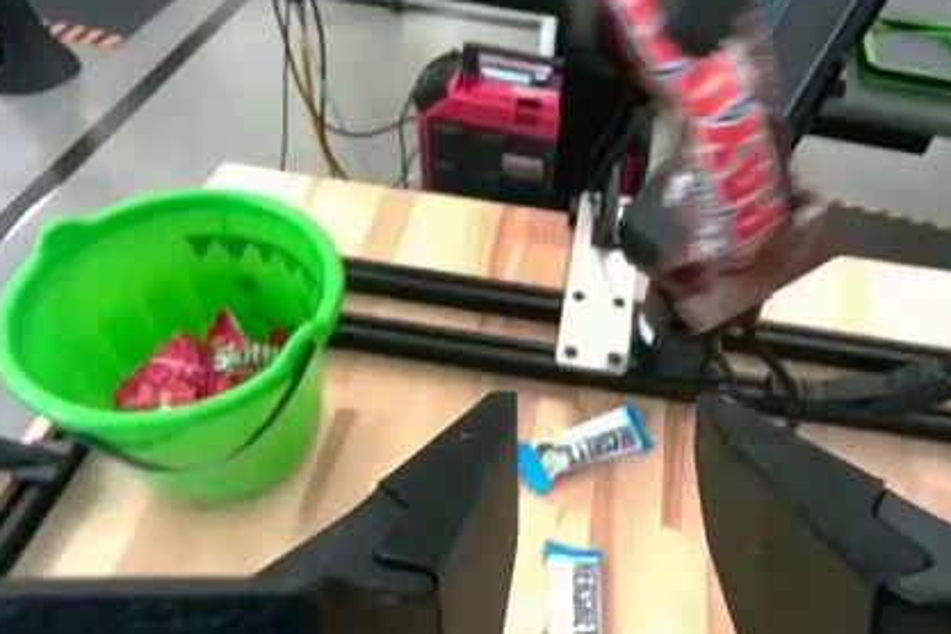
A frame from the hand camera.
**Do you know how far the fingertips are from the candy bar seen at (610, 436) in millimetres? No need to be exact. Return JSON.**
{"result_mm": 379}

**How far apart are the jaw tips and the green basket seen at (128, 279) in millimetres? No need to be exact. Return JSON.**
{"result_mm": 415}

